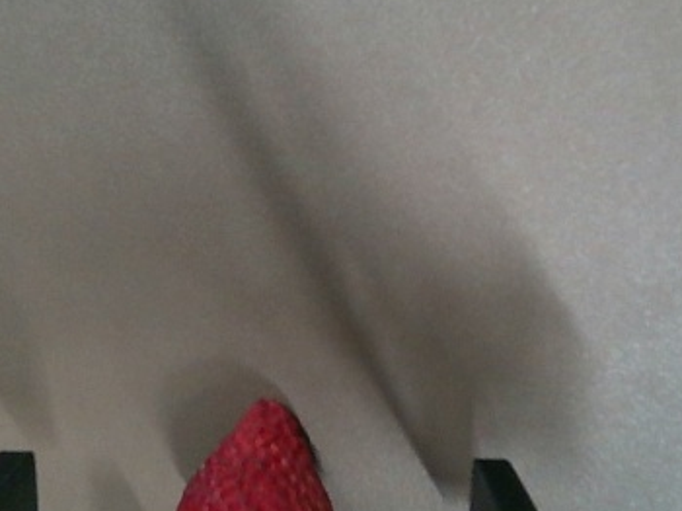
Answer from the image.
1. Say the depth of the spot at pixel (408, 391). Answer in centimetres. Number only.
15.7
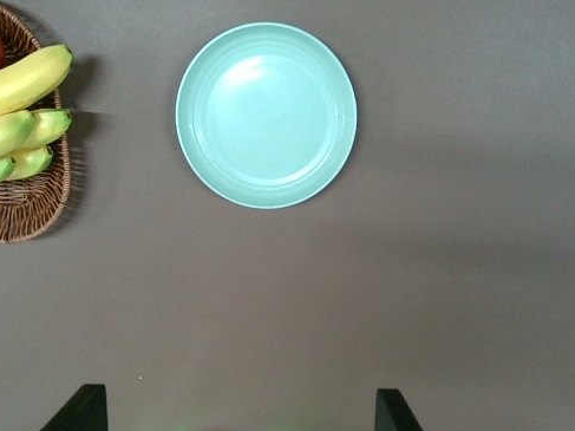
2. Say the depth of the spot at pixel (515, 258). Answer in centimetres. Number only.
56.6
